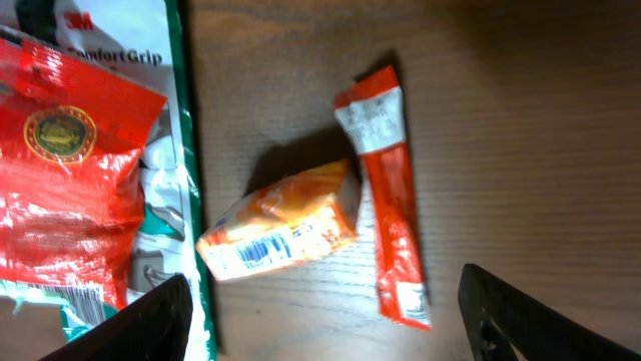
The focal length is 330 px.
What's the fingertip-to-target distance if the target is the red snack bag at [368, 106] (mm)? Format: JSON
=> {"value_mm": 90}
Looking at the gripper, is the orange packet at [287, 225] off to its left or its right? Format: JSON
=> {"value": "left"}
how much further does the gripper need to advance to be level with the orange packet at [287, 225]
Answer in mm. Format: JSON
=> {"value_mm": 46}
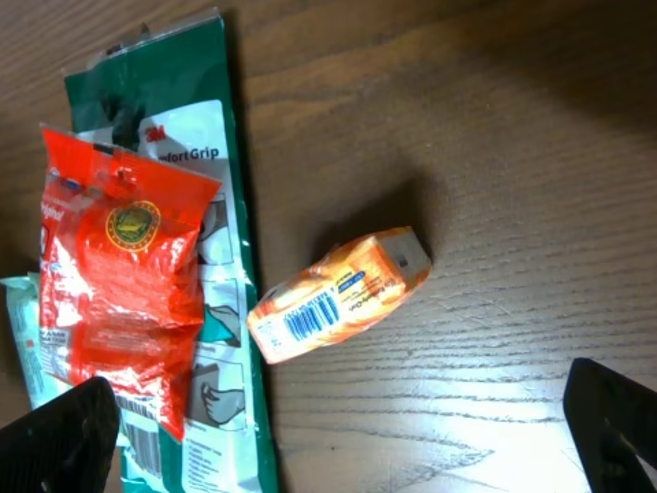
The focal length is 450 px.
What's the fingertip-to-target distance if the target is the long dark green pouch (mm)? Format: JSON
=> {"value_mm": 223}
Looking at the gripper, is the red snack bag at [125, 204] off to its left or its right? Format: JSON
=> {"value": "left"}
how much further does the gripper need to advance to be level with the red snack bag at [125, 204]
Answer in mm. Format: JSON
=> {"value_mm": 139}
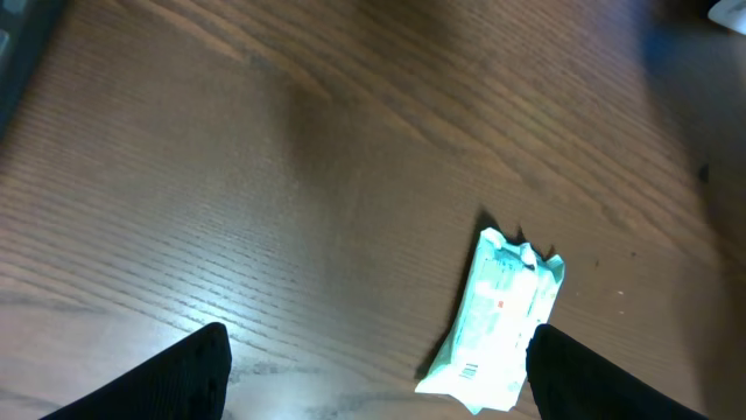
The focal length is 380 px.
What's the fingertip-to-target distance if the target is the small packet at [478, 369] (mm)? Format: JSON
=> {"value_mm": 212}
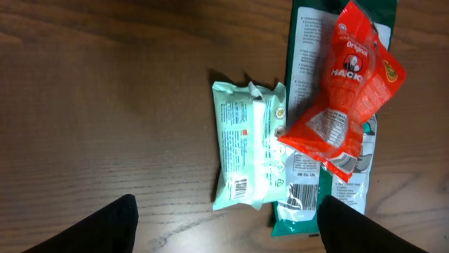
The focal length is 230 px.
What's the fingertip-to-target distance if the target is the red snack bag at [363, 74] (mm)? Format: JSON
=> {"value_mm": 193}
